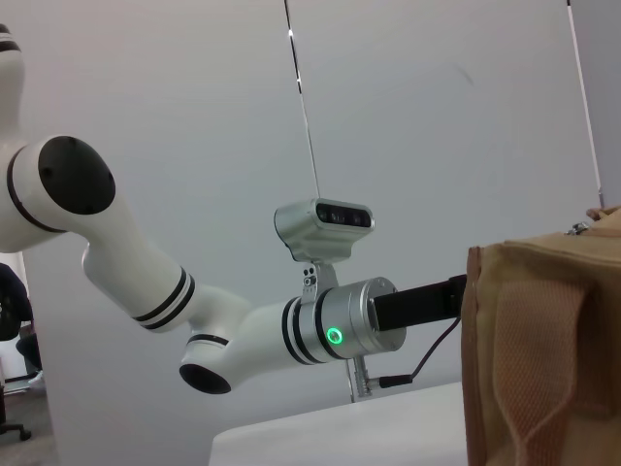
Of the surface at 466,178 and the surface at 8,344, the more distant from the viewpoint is the surface at 8,344.
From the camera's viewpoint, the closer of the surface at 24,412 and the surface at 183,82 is the surface at 183,82.
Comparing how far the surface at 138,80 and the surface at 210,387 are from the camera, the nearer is the surface at 210,387.
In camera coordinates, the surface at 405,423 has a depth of 714 mm.
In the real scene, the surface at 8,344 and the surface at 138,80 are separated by 4481 mm, point to point.
